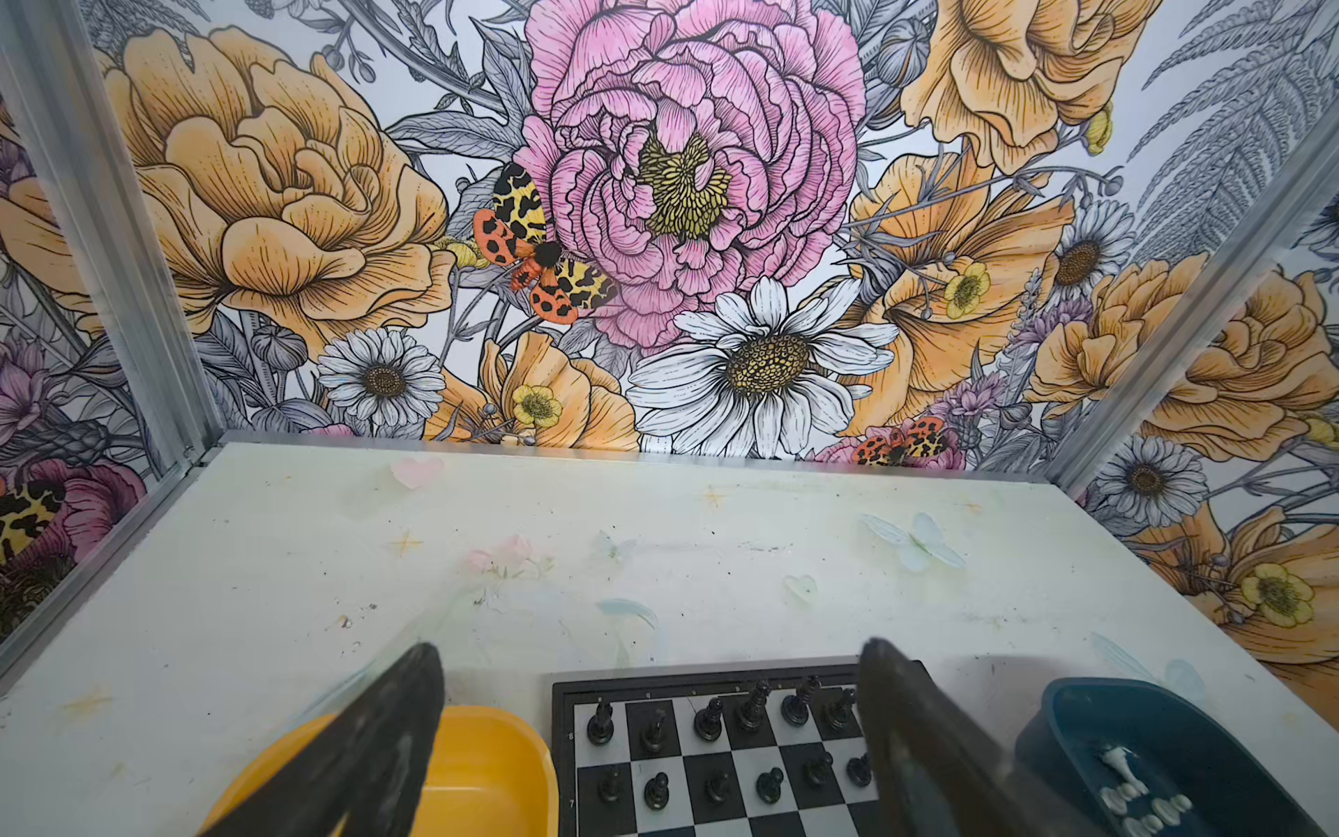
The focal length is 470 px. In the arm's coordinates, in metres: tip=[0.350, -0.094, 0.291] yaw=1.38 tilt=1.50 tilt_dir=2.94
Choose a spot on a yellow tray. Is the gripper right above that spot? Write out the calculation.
Yellow tray: pixel (490, 789)
Spot straight below the gripper: below the picture
Gap right in the picture ~ -0.050 m
Gap up in the picture ~ 0.084 m
Picture right, in the arm's axes = (cos(yaw), sin(yaw)) = (cos(1.38), sin(1.38)) = (0.190, 0.982)
Picture up, in the arm's axes = (-sin(yaw), cos(yaw)) = (-0.982, 0.190)
Move = gap right * picture right + gap up * picture up = -0.050 * (0.190, 0.982) + 0.084 * (-0.982, 0.190) = (-0.092, -0.033) m
Goal = tip + move = (0.350, -0.094) + (-0.092, -0.033) = (0.258, -0.127) m
Distance to move = sqrt((-0.092)**2 + (-0.033)**2) = 0.098 m
Lined up (within 0.02 m)? 0.098 >= 0.02, so no
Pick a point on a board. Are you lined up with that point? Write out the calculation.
Board: pixel (834, 809)
Spot straight below the gripper: below the picture
Gap right in the picture ~ 0.173 m
Gap up in the picture ~ 0.084 m
Picture right, in the arm's axes = (cos(yaw), sin(yaw)) = (cos(1.38), sin(1.38)) = (0.190, 0.982)
Picture up, in the arm's axes = (-sin(yaw), cos(yaw)) = (-0.982, 0.190)
Move = gap right * picture right + gap up * picture up = 0.173 * (0.190, 0.982) + 0.084 * (-0.982, 0.190) = (-0.050, 0.186) m
Goal = tip + move = (0.350, -0.094) + (-0.050, 0.186) = (0.300, 0.092) m
Distance to move = sqrt((-0.050)**2 + 0.186**2) = 0.193 m
Lined up (within 0.02 m)? 0.193 >= 0.02, so no
